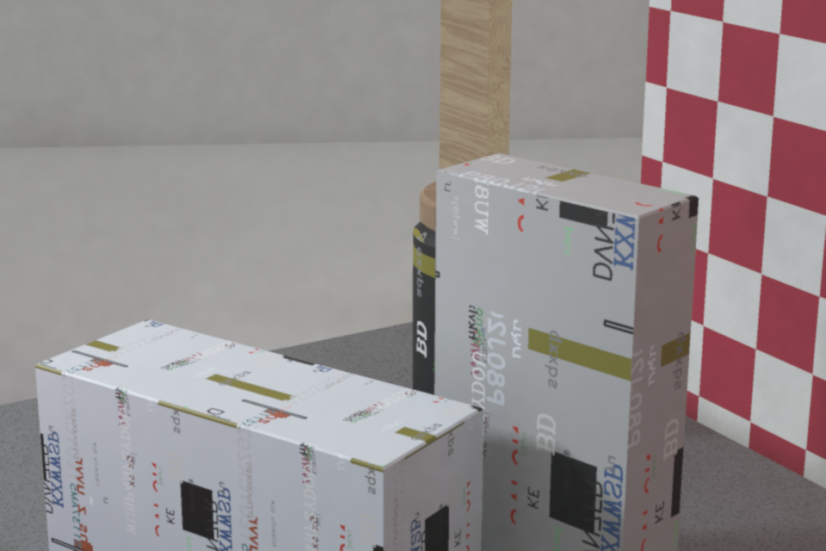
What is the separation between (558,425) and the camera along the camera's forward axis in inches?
23.40

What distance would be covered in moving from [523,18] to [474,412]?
11.786ft

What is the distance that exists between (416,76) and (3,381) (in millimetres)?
1808

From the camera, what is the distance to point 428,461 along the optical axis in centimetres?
56.5

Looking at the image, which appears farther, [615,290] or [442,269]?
[442,269]

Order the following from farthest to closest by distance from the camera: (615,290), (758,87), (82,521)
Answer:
(758,87) > (82,521) > (615,290)

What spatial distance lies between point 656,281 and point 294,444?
0.140m

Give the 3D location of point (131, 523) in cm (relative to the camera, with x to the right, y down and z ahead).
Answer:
(-11.0, 9.6, 62.4)

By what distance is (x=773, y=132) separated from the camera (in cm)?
91.1

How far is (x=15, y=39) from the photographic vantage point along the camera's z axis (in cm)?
401.0

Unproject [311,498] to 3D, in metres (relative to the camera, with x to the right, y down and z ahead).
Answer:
(-0.036, 0.079, 0.564)

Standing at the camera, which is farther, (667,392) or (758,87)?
(758,87)

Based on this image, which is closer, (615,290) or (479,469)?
(615,290)

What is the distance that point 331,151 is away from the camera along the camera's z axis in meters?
4.064

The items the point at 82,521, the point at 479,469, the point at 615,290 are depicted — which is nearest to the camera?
the point at 615,290

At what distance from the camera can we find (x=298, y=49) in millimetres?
4077

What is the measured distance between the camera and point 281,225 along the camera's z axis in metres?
3.443

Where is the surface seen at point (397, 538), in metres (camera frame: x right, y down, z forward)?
(-0.006, 0.091, 0.557)

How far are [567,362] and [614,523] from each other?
0.203 ft

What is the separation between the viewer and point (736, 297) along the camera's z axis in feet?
3.151

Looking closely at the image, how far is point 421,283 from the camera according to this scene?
2.524 feet

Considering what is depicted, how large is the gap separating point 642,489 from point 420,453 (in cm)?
8.8

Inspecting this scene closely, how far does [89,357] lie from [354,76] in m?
3.514
